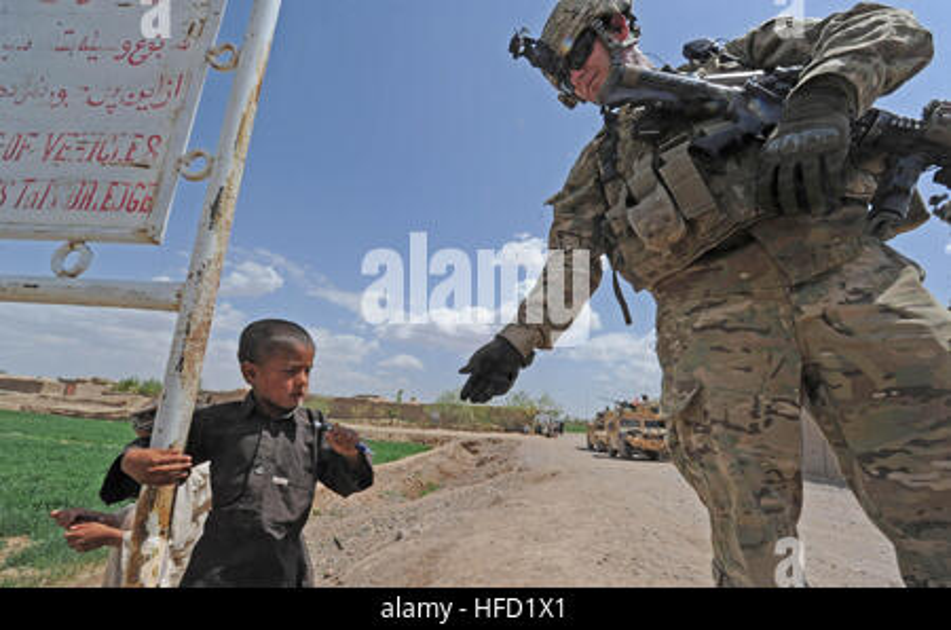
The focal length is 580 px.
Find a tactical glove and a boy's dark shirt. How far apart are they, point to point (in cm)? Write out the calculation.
Tactical glove: at (808, 151), depth ≈ 85.9 cm
Boy's dark shirt: at (256, 491), depth ≈ 103.0 cm
Offset across the image ≈ 103.6 cm
Depth offset = 103.0 − 85.9 = 17.1 cm
Total distance = √(offset across the image² + depth offset²) = √(103.6² + 17.1²) = 105.0 cm
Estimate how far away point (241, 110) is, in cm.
99.6
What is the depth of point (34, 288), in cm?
96.4
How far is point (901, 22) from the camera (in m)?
0.92
